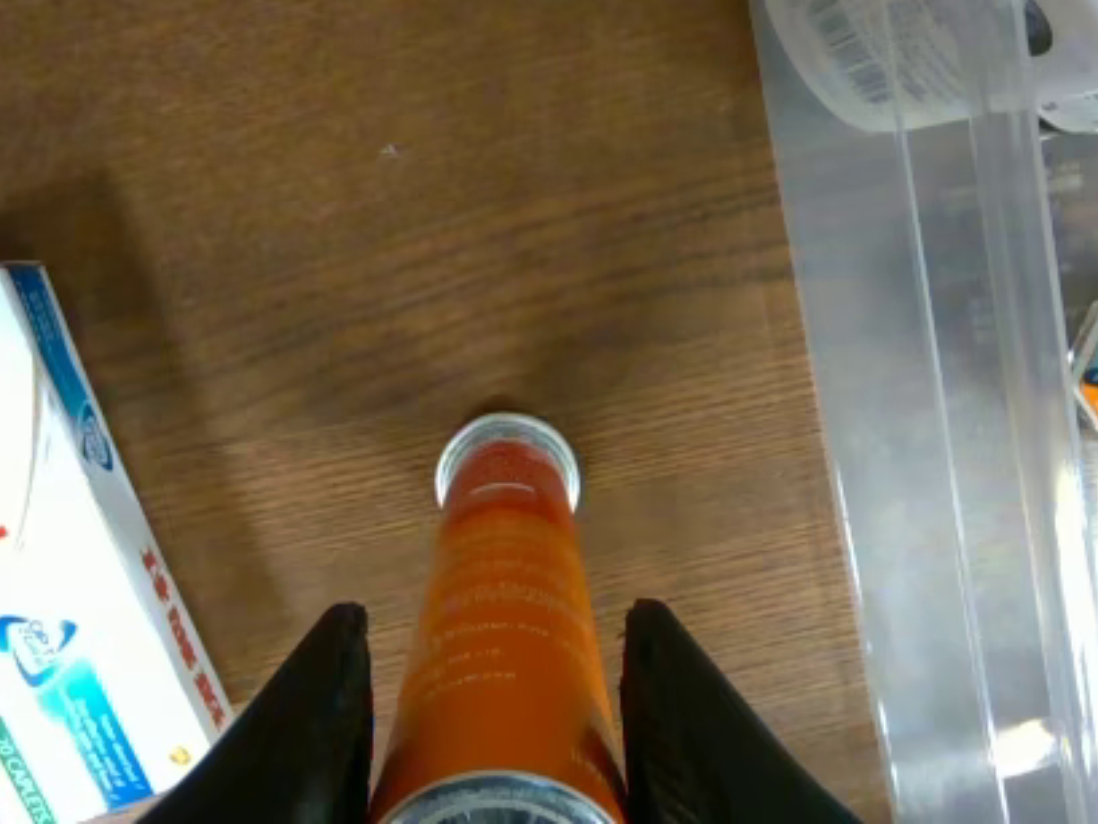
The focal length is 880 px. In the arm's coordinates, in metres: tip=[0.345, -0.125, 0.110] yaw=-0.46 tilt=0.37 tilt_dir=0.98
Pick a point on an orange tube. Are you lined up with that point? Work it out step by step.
Orange tube: at (500, 734)
Spot straight below the gripper: (499, 650)
Error right in the image ≈ 0.000 m
Error up in the image ≈ -0.001 m
Image right, in the arm's axes = (cos(yaw), sin(yaw)) = (cos(-0.46), sin(-0.46)) = (0.896, -0.444)
Image up, in the arm's axes = (-sin(yaw), cos(yaw)) = (0.444, 0.896)
Move = error right * image right + error up * image up = 0.000 * (0.896, -0.444) + (-0.001) * (0.444, 0.896) = (0.000, -0.001) m
New position = tip + move = (0.345, -0.125) + (0.000, -0.001) = (0.345, -0.126) m
Length of the move = sqrt(0.000^2 + (-0.001)^2) = 0.001 m
Lined up (within 0.02 m)? 0.001 < 0.02, so yes
